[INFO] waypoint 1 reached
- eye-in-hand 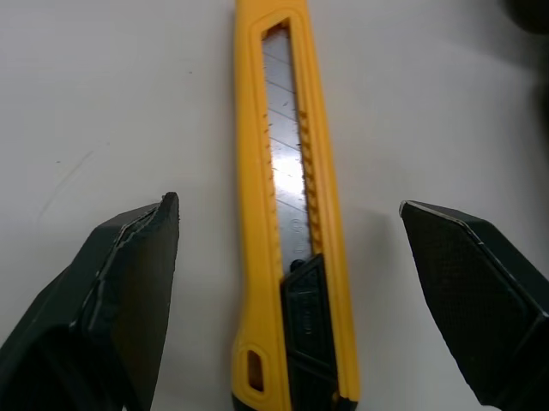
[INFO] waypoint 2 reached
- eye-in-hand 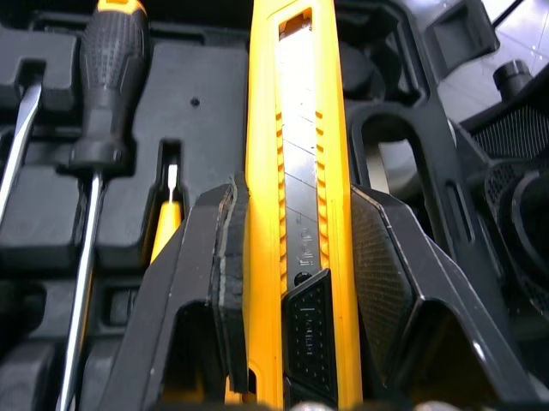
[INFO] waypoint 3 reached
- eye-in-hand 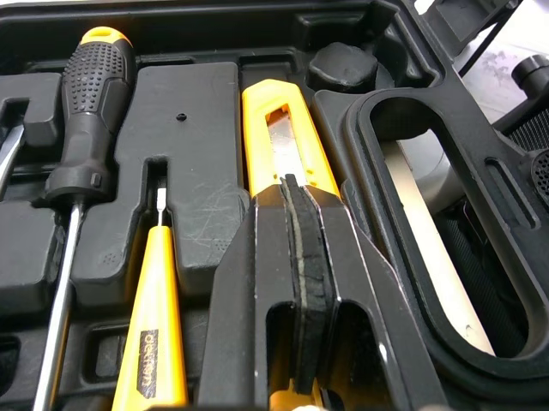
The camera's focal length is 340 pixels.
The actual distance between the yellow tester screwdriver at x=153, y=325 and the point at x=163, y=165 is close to 0.056 m.
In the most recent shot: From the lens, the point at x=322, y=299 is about 0.053 m away.
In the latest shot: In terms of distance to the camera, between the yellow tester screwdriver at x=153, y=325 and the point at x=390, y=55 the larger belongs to the point at x=390, y=55.
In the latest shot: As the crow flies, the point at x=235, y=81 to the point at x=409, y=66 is 0.068 m.
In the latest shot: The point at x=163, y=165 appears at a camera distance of 0.113 m.
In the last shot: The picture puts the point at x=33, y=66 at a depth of 0.140 m.
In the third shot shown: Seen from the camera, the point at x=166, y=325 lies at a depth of 0.074 m.
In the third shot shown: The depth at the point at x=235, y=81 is 0.141 m.
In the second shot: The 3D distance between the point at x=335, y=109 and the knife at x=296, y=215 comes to 0.035 m.
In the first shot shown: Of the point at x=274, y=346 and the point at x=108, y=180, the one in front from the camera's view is the point at x=274, y=346.
